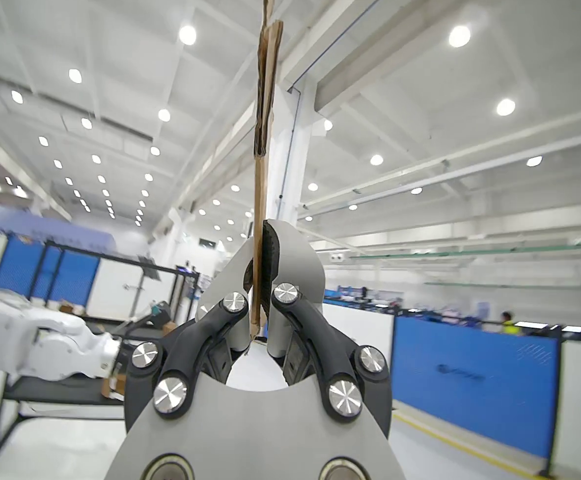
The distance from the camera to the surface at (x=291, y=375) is 8.9 centimetres.
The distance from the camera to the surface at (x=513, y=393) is 199.8 centimetres.
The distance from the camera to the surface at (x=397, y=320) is 294.4 centimetres.
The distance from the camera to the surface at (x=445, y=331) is 253.9 centimetres.
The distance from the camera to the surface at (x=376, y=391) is 6.6 centimetres.
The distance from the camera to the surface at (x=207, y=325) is 7.5 centimetres.
